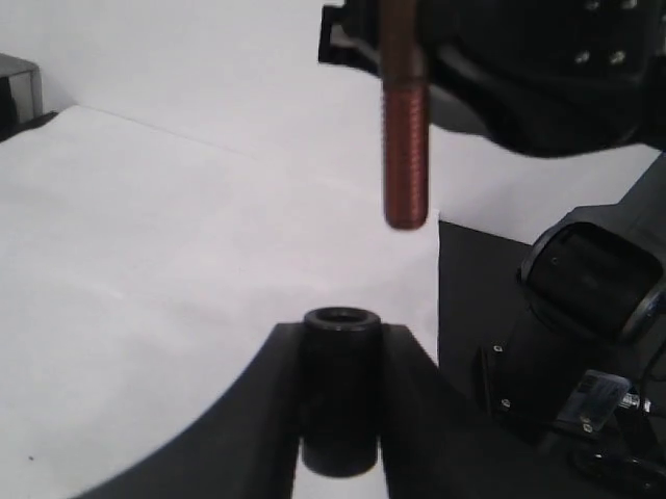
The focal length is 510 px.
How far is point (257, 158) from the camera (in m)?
0.706
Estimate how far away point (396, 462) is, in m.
0.091
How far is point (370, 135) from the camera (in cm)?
64.8
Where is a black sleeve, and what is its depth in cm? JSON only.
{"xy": [340, 417], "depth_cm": 10.7}
